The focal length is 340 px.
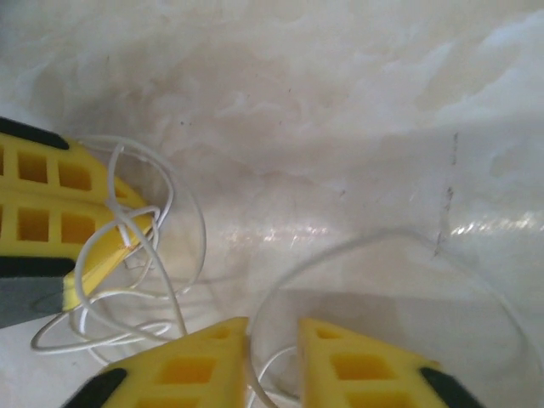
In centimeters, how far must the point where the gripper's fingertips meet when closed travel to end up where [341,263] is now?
3.3

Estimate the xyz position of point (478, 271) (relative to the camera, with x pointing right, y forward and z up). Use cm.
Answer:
(6.1, 9.8, -1.9)

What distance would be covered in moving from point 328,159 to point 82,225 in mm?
82

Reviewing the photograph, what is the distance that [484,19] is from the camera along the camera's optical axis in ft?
0.326

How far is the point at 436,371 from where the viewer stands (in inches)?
2.46

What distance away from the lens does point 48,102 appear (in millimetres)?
153

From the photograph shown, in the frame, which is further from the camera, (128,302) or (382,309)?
(128,302)

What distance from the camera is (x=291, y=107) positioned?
0.117 m

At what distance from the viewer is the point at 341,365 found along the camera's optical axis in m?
0.072

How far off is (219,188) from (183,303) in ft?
0.152

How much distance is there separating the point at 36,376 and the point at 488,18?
22.4cm

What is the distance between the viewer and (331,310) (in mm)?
111

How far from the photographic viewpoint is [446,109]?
4.01 inches

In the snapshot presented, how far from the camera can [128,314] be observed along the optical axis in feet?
0.446

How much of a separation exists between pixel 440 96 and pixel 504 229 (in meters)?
0.044

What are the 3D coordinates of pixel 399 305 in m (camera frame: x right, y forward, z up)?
(0.040, 0.105, -0.031)

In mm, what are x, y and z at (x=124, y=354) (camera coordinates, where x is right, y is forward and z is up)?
(-61, 136, -60)

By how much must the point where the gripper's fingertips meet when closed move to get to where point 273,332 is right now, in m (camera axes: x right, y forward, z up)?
(0.000, 0.024, -0.008)

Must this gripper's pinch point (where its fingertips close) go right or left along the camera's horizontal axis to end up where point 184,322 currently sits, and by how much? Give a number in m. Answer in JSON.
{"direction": "left", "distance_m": 0.034}

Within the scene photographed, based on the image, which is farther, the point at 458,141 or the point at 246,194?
the point at 246,194

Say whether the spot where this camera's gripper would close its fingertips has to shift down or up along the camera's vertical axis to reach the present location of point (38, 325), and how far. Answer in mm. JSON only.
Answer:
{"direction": "down", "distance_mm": 18}

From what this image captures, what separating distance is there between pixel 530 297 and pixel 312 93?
0.091 m

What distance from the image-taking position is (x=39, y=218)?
95 mm

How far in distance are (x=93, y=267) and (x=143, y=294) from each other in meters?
0.039

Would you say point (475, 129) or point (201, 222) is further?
point (201, 222)
